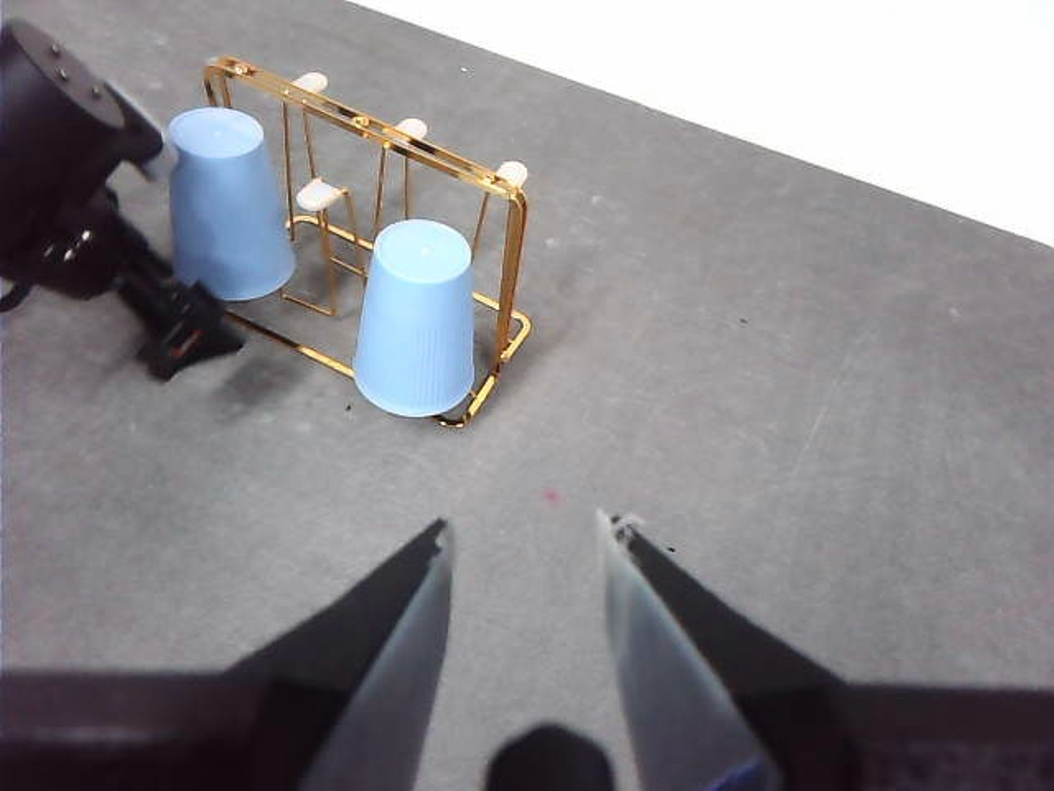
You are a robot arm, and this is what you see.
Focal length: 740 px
The pale blue ribbed plastic cup near (415, 369) width (mm)?
67 mm
